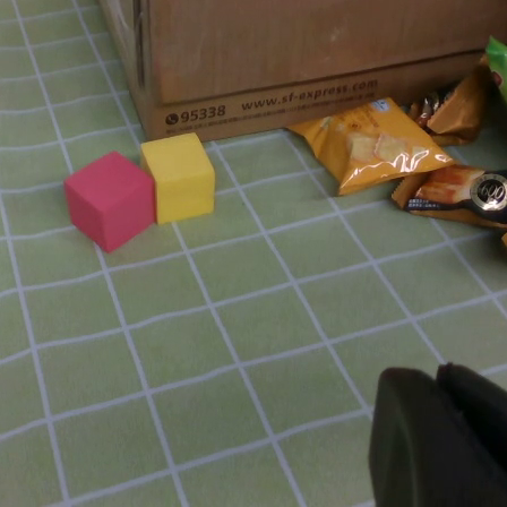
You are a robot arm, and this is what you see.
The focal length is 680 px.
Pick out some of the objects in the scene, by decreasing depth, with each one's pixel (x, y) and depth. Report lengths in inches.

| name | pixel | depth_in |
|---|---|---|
| brown snack packet | [455, 115] | 17.6 |
| orange snack packet | [368, 145] | 16.8 |
| yellow cube | [181, 170] | 15.7 |
| red cube | [111, 200] | 15.1 |

